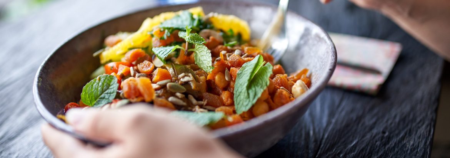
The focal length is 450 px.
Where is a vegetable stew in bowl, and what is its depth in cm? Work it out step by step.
Pixel: (190, 70)
Edge pixels: (100, 66), (309, 79)
Size in the image = √((309 − 100)² + (79 − 66)²) = 209 px
Physical size ≈ 16.8 cm
Distance = focal length × physical size / size in the image = 450 × 16.8 / 209 = 36.2 cm
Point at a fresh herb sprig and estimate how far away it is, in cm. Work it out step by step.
Pixel: (251, 83)
Edge pixels: (237, 113), (262, 57)
Size in the image = √((262 − 237)² + (113 − 57)²) = 61 px
Physical size ≈ 4.5 cm
Distance = focal length × physical size / size in the image = 450 × 4.5 / 61 = 33.2 cm
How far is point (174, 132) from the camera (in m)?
0.249
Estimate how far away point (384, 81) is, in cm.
45.6
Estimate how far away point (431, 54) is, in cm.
49.9
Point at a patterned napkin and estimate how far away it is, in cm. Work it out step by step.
Pixel: (363, 63)
Edge pixels: (334, 71), (399, 53)
Size in the image = √((399 − 334)² + (71 − 53)²) = 67 px
Physical size ≈ 7.2 cm
Distance = focal length × physical size / size in the image = 450 × 7.2 / 67 = 48.4 cm
